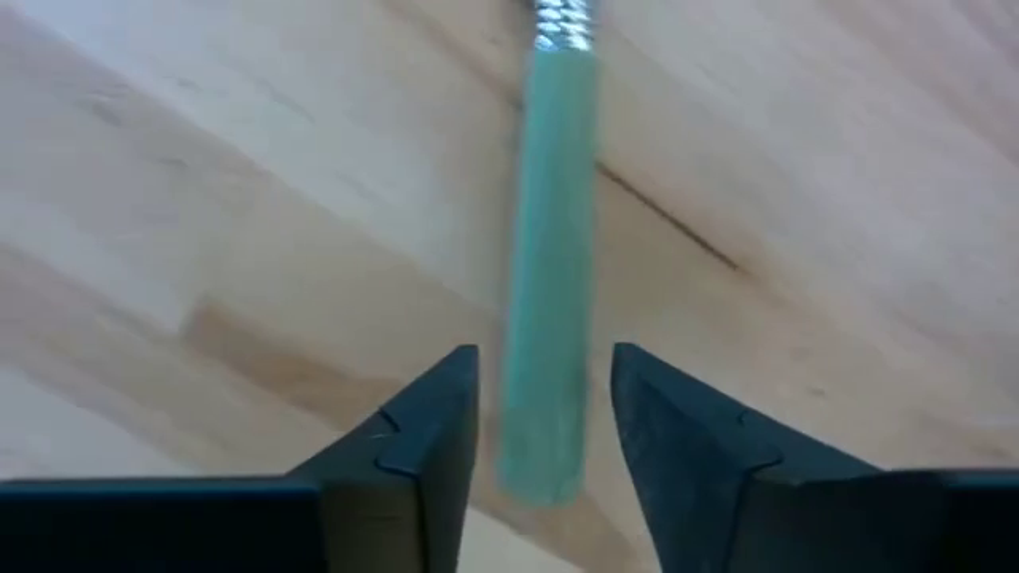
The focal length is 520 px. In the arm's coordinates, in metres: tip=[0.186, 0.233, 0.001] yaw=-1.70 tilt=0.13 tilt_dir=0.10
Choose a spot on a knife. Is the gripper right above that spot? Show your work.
Knife: pixel (548, 272)
Spot straight below the gripper: (556, 360)
Error right in the image ≈ -0.003 m
Error up in the image ≈ 0.021 m
Image right, in the arm's axes = (cos(yaw), sin(yaw)) = (cos(-1.70), sin(-1.70)) = (-0.129, -0.992)
Image up, in the arm's axes = (-sin(yaw), cos(yaw)) = (0.992, -0.129)
Move = error right * image right + error up * image up = -0.003 * (-0.129, -0.992) + 0.021 * (0.992, -0.129) = (0.021, 0.000) m
New position = tip + move = (0.186, 0.233) + (0.021, 0.000) = (0.207, 0.233) m
Distance to move = sqrt(0.021^2 + 0.000^2) = 0.021 m
Lined up (within 0.02 m)? 0.021 >= 0.02, so no
